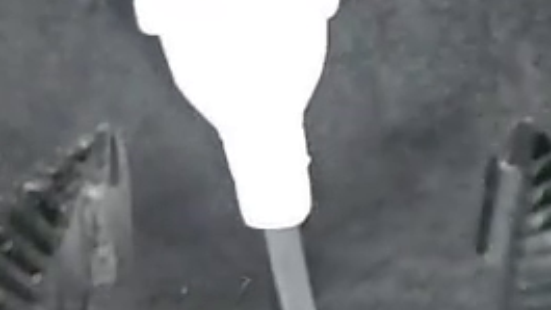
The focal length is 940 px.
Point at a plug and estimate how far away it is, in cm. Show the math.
Position in the image: (240, 15)
Endpoints: (139, 27), (324, 51)
Span in pixels = sqrt((324 - 139)^2 + (51 - 27)^2) = 187 px
Real span ≈ 2.4 cm
Distance from the camera = focal length * real span / span in pixels = 940 * 2.4 / 187 = 12.1 cm
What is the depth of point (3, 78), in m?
0.13
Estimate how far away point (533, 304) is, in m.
0.09
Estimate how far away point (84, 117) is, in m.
0.14
